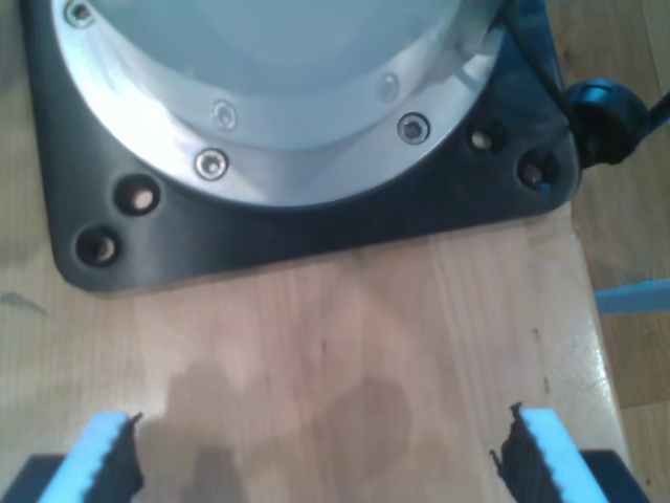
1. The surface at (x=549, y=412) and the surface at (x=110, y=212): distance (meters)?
0.123m
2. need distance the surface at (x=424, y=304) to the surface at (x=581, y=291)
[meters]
0.044m
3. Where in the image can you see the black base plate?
(x=315, y=231)
